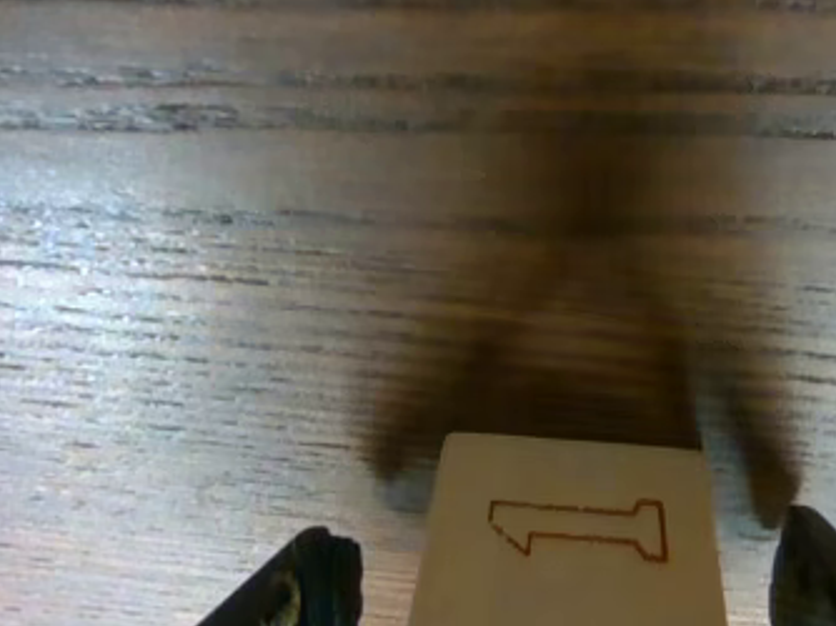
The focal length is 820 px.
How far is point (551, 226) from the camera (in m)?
0.08
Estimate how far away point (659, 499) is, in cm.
8.5
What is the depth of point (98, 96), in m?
0.07
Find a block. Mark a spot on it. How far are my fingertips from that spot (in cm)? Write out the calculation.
Where the fingertips would meet: at (528, 569), depth: about 9.5 cm
Block: at (566, 619), depth: about 7.3 cm
Forward = object depth - fingertip depth = 7.3 - 9.5 = -2.2 cm
Right of the fingertips: about 0.4 cm
Down from the fingertips: about -0.3 cm
Straight-line distance = sqrt(forward^2 + right^2 + down^2) = sqrt((-2.2)^2 + 0.4^2 + (-0.3)^2) = 2.3 cm
